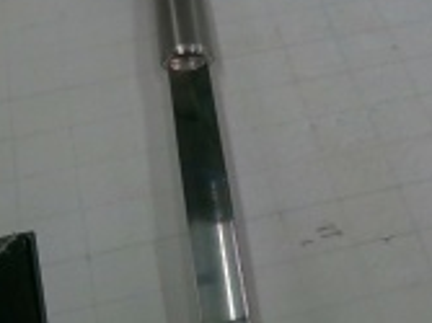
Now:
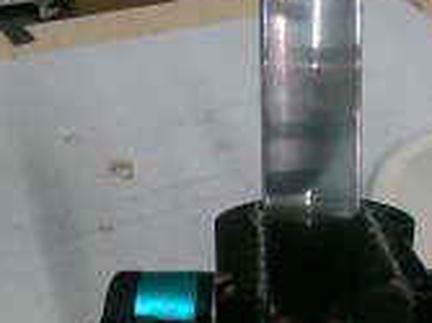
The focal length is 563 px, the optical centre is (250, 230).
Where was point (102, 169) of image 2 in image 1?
out of view
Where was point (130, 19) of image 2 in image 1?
out of view
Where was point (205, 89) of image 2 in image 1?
out of view
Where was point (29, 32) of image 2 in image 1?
out of view
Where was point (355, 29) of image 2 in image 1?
moved
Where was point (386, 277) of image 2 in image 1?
on the gripper
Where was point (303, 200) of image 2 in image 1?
out of view
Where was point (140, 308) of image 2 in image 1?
moved
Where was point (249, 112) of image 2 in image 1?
out of view
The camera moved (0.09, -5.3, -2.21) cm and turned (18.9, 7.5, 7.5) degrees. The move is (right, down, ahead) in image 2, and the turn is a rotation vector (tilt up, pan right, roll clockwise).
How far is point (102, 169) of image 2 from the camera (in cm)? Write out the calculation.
Match in image 1: out of view, so can't triangulate
Estimated depth ≈ 37.5 cm
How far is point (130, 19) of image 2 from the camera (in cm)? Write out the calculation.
Match in image 1: out of view, so can't triangulate
Estimated depth ≈ 55.7 cm
